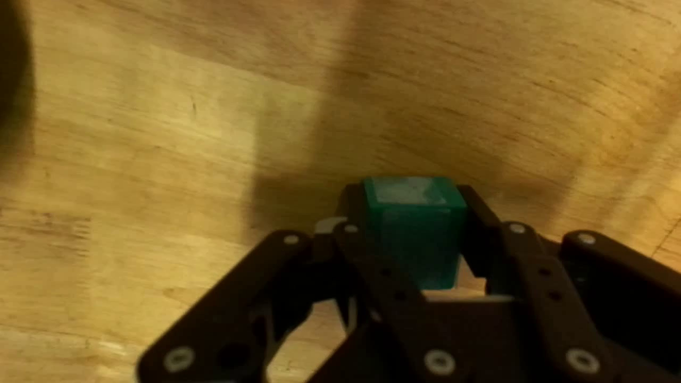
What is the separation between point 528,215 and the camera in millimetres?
182

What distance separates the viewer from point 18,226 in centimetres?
16.8

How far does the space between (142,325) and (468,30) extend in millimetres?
204

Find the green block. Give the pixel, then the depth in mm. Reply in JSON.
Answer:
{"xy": [414, 228], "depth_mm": 147}

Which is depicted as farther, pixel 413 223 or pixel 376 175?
pixel 376 175

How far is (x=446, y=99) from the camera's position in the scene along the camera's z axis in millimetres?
154

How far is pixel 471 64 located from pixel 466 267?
0.331ft

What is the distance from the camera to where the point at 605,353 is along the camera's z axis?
72mm

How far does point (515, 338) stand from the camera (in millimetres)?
86

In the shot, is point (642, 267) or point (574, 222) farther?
point (574, 222)

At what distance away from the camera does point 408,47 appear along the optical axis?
144mm

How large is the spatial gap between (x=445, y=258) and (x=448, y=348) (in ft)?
0.274

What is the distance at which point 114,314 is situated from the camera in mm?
193

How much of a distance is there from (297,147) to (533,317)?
0.106 metres

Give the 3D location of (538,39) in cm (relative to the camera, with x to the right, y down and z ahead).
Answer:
(7.3, -5.6, 14.6)

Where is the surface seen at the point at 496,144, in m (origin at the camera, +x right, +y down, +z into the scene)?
(0.064, -0.018, 0.164)

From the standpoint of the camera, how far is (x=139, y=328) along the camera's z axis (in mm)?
199

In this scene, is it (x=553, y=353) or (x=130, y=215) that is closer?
(x=553, y=353)
